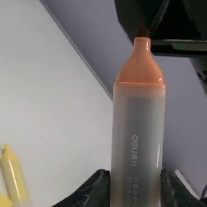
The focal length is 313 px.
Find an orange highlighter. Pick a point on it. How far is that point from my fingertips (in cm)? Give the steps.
Where the fingertips would meet: at (135, 175), depth ≈ 14.9 cm
Orange highlighter: at (138, 161), depth ≈ 14.1 cm
Forward = object depth − fingertip depth = 14.1 − 14.9 = -0.8 cm
Right of the fingertips ≈ 0.2 cm
Down from the fingertips ≈ -0.7 cm
Distance = √(forward² + right² + down²) = √((-0.8)² + 0.2² + (-0.7)²) = 1.1 cm
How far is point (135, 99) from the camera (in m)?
0.138
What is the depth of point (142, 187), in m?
0.142
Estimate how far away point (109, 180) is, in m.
0.141
